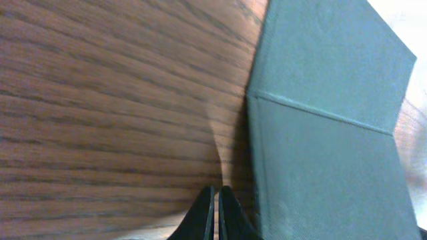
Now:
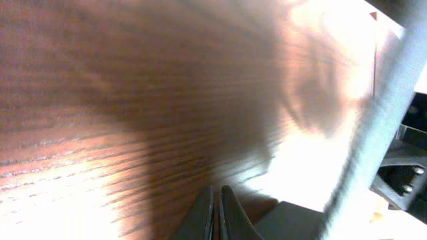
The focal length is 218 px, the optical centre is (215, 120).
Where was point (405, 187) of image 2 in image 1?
out of view
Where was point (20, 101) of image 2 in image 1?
[169, 99]
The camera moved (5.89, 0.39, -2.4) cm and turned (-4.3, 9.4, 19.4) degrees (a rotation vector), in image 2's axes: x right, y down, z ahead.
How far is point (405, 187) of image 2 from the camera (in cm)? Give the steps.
Same point in image 1: out of view, so can't triangulate
Estimated depth ≈ 22.4 cm
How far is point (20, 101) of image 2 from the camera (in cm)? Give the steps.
Same point in image 1: (169, 99)
Lens distortion: small
Without the rotation = (169, 99) rotated by (4.3, -9.4, -19.4) degrees = (123, 105)
Shift in x = 123 - 20 = 103 px
Pixels from centre = 123 - 215 = -92 px
Depth = (focal length * move right - pixels from centre * move ahead) / shift = (218 * 5.89 - (-92) * (-2.4)) / 103 = (1284.02 - 220.8) / 103 = 1063.22 / 103 = 10.3 cm
